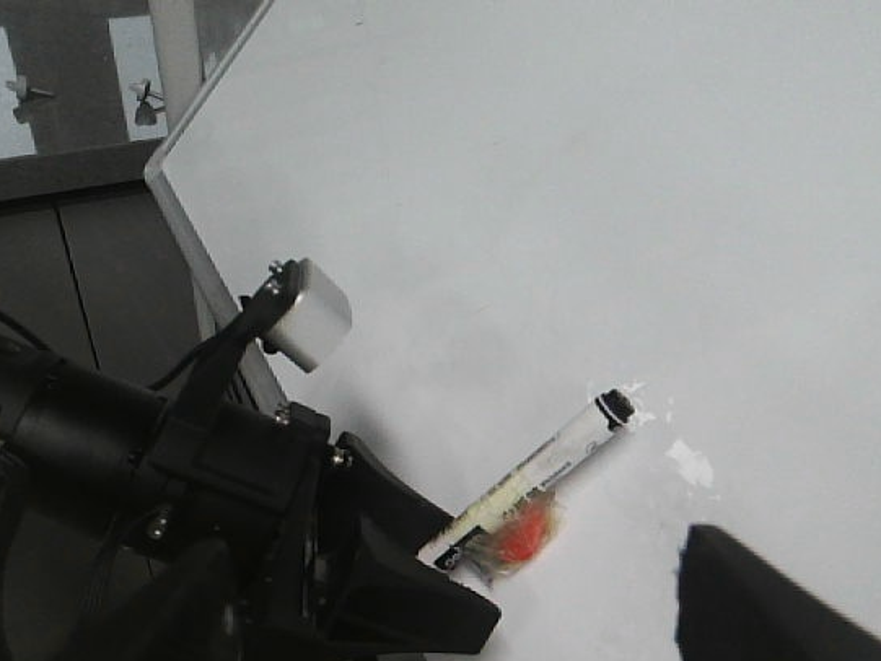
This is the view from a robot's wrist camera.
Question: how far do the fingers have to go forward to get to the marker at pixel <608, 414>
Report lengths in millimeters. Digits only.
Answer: 204

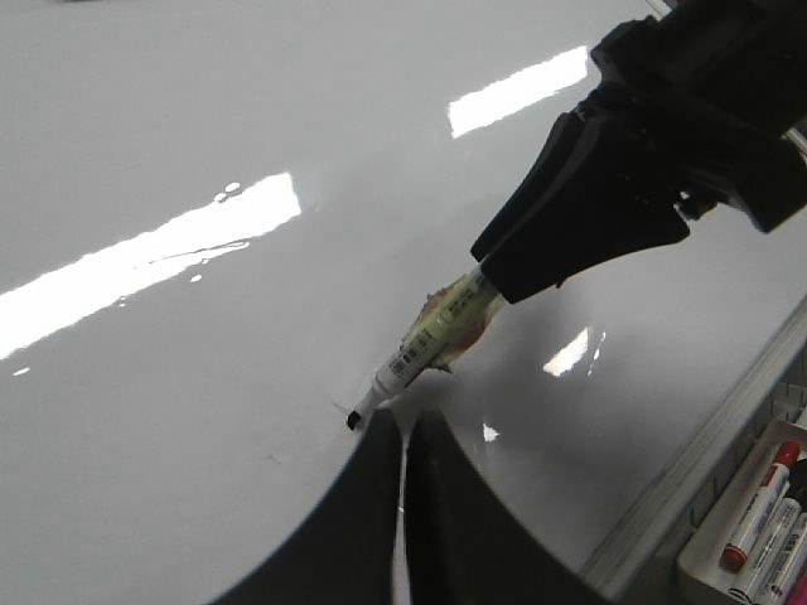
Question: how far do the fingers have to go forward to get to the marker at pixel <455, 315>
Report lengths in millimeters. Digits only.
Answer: 132

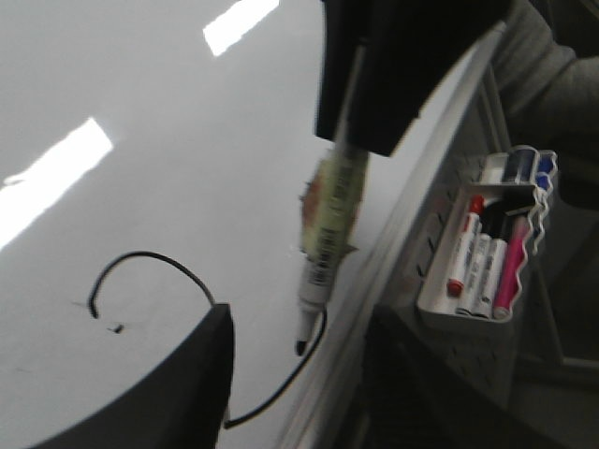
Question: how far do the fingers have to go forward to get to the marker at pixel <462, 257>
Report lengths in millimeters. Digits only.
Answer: 330

